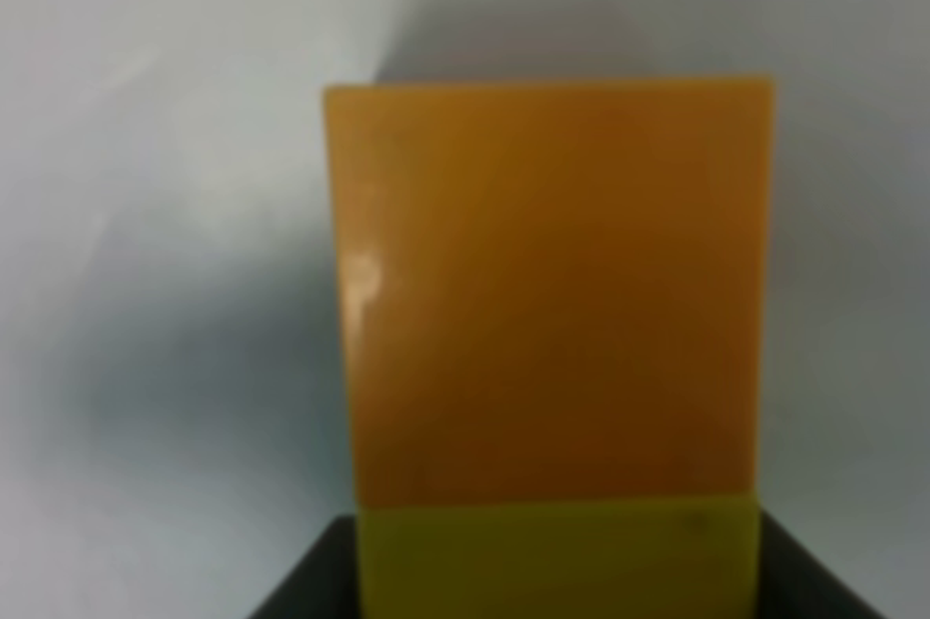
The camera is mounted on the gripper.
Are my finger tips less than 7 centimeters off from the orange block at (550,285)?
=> Yes.
